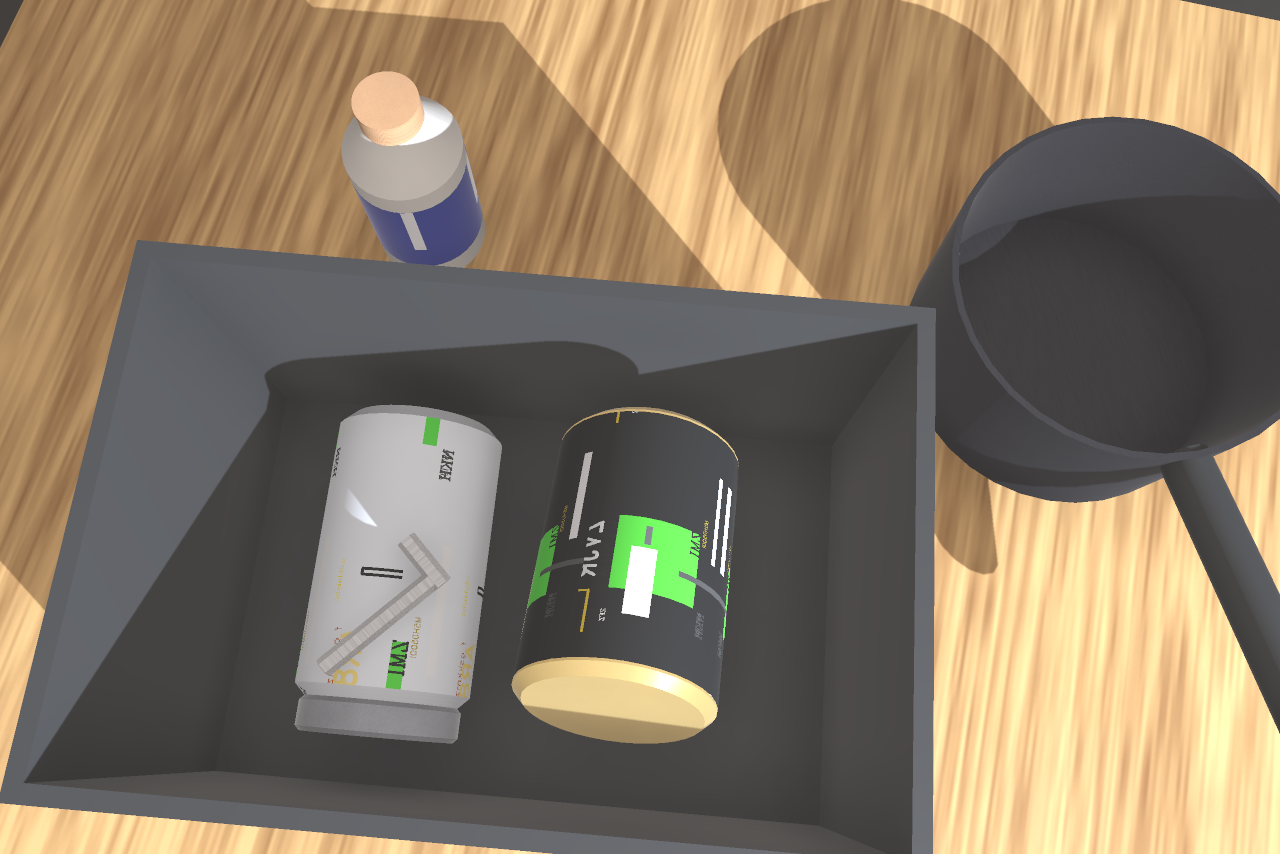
i need the depth for the can at pixel column 631, row 580
1. 156cm 2. 75cm 3. 17cm 4. 36cm
Answer: 4
Using depth, how far is the jar at pixel column 367, row 568 from the point at column 367, row 73?
1. 11cm 2. 19cm 3. 53cm 4. 32cm
Answer: 4
The jar at pixel column 367, row 568: how much farther than the point at column 129, row 371?
1. 4cm 2. 7cm
Answer: 2
Camera distance of the hex key at pixel column 392, row 608?
1. 26cm 2. 44cm
Answer: 2
